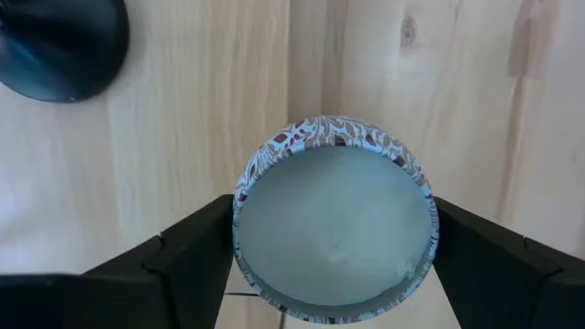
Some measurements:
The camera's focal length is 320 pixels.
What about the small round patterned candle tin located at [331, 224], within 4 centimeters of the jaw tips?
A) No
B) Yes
B) Yes
